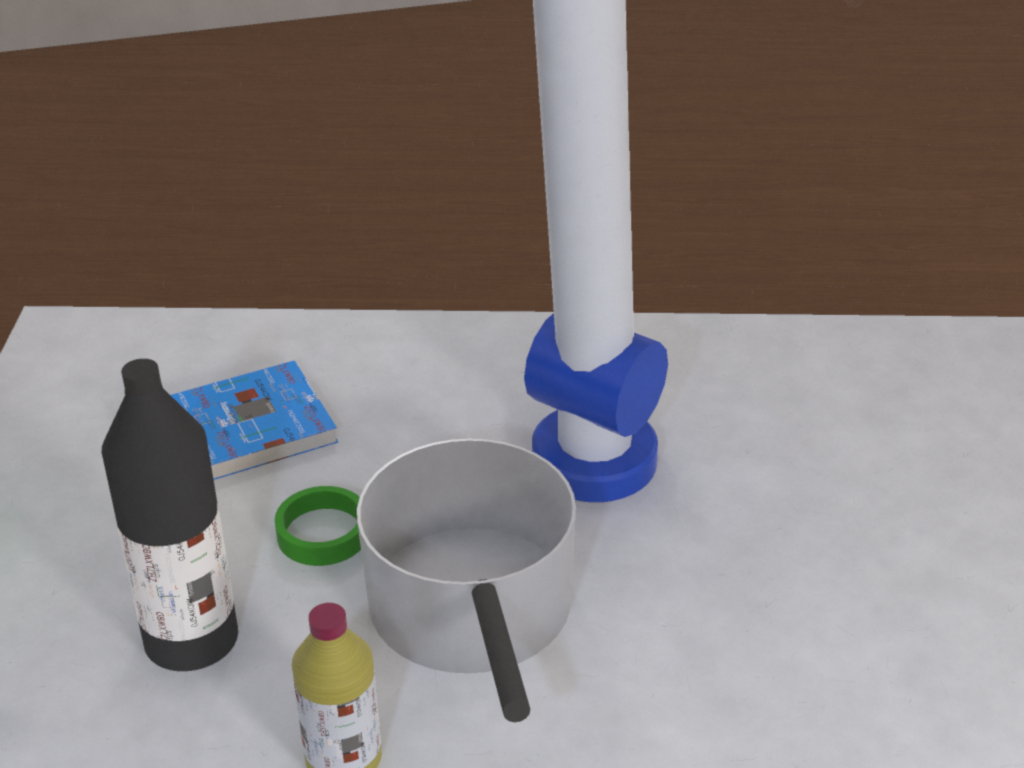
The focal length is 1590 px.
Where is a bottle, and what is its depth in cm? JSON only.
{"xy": [336, 694], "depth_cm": 128.0}
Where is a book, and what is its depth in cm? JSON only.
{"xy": [259, 418], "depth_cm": 171.8}
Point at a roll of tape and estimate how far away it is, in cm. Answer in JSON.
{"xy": [317, 549], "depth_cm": 155.0}
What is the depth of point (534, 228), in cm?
348.5
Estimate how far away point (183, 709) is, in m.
1.418
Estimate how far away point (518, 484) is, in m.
1.549
